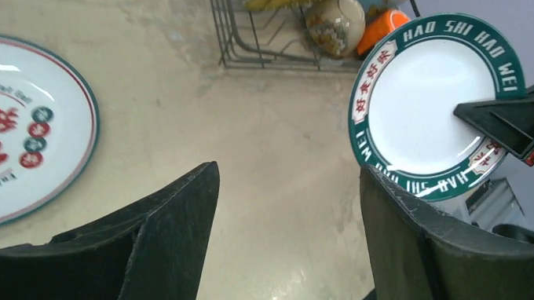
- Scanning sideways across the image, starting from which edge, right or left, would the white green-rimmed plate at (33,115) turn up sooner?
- left
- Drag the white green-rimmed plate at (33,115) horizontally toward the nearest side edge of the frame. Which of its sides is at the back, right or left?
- right
